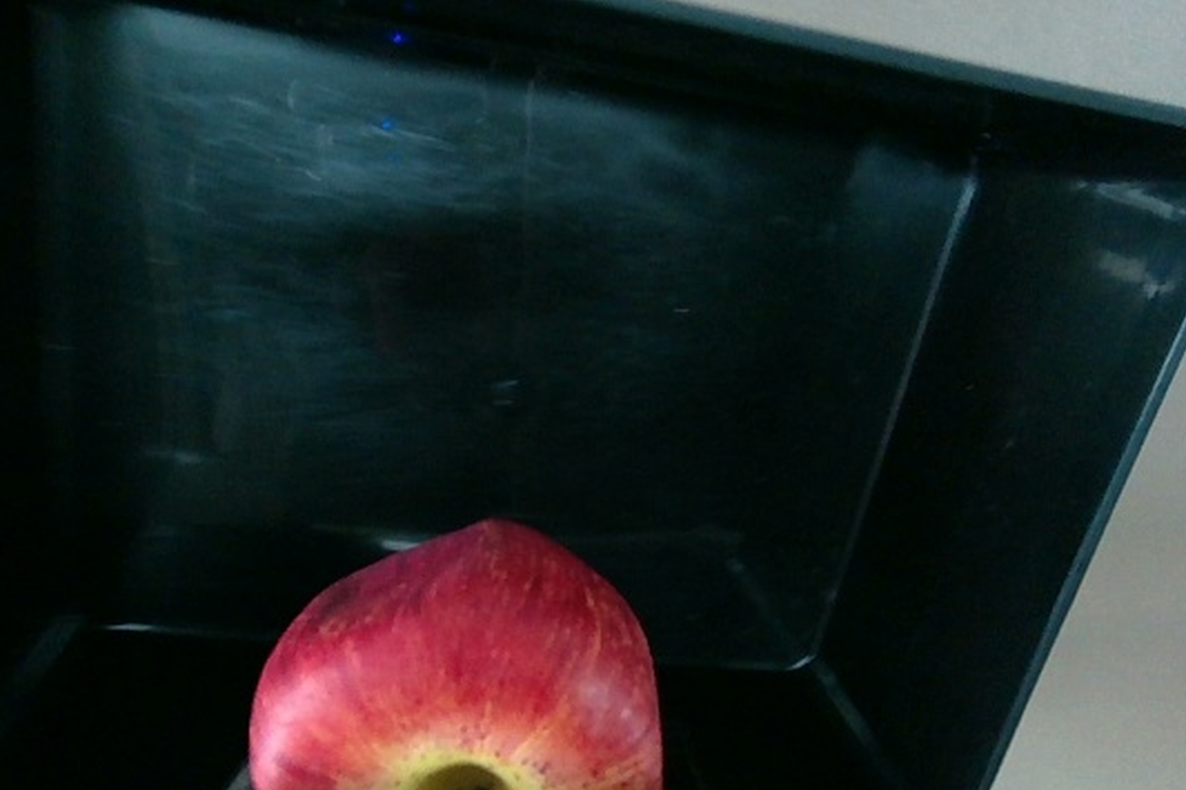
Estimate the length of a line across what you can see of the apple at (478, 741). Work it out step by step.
Actual size ≈ 6.3 cm
Edges: (250, 741), (661, 741)
Apparent size = 661 - 250 = 411 px
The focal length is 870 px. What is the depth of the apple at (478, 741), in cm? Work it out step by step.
Distance = focal length · actual size / apparent size = 870 · 6.3 / 411 = 13.3 cm
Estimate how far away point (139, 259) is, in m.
0.28
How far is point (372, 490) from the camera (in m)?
0.32
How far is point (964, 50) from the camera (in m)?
0.29
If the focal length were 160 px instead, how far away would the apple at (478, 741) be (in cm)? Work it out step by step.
Distance = focal length · actual size / apparent size = 160 · 6.3 / 411 = 2.5 cm
